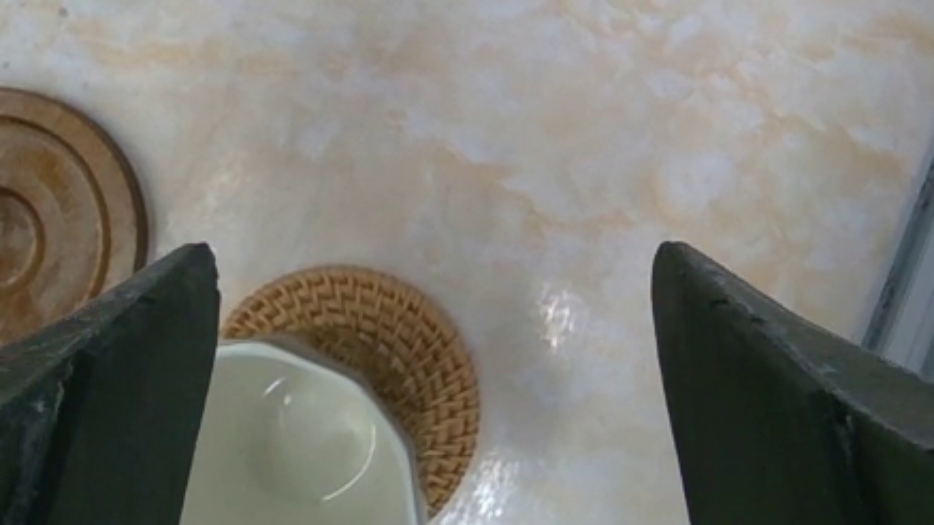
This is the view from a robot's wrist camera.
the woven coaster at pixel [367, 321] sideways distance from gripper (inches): left by 1.1
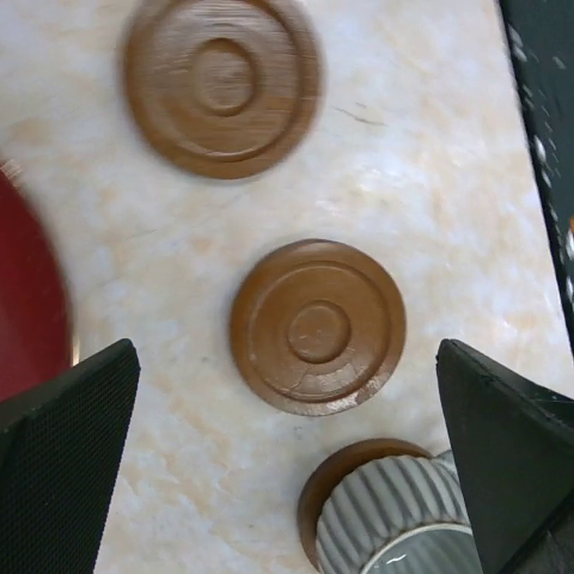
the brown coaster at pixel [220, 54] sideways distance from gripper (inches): left by 1.4
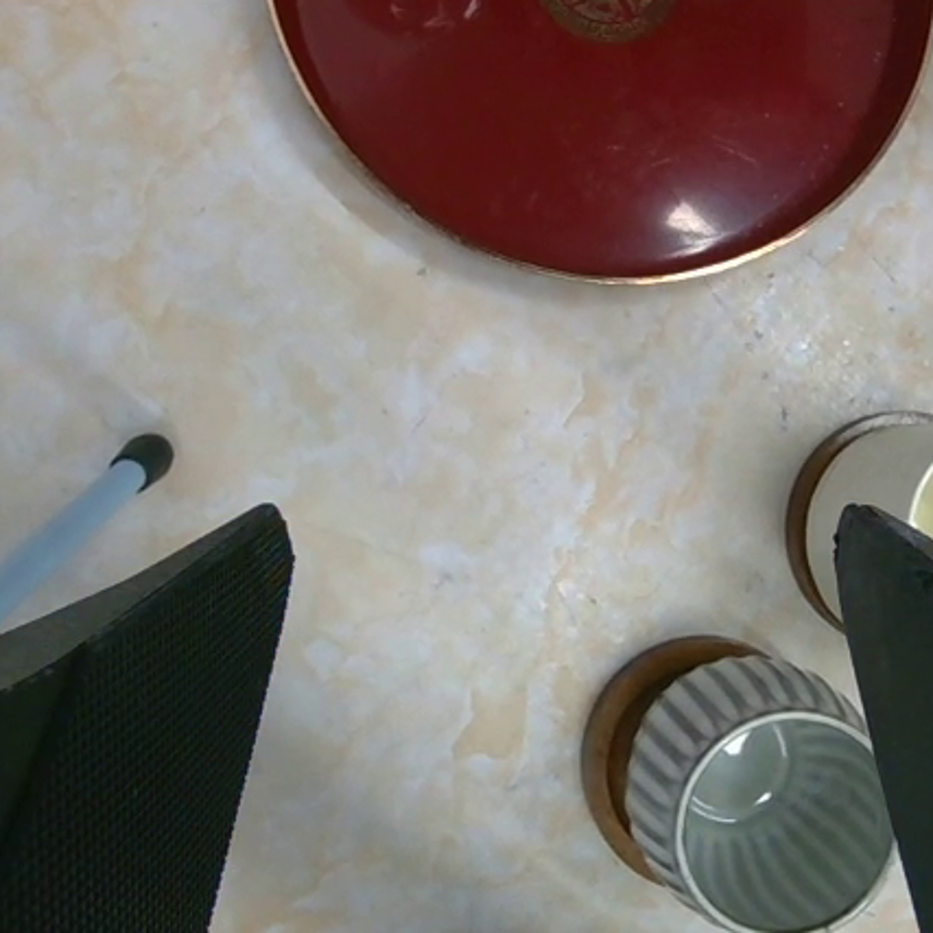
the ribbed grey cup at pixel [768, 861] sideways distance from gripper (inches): right by 3.3
